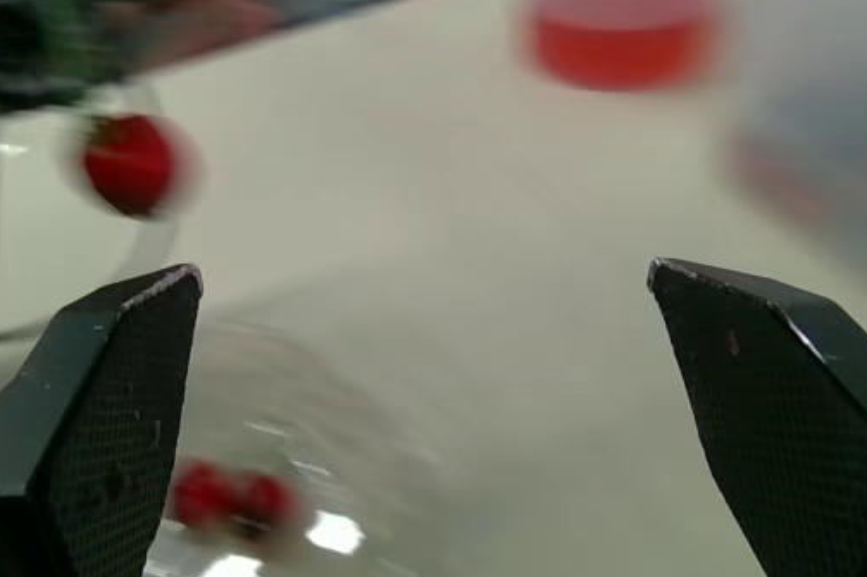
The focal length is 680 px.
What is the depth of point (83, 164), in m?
0.20
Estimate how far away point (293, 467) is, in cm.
34.0
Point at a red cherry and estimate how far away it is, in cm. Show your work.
Location: (200, 490)
Opposite edges: (173, 510), (227, 479)
Span in the image = sqrt((227 - 173)^2 + (510 - 479)^2) = 62 px
Physical span: about 2.8 cm
Distance = focal length * physical span / span in the image = 680 * 2.8 / 62 = 30.7 cm
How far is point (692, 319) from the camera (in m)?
0.09
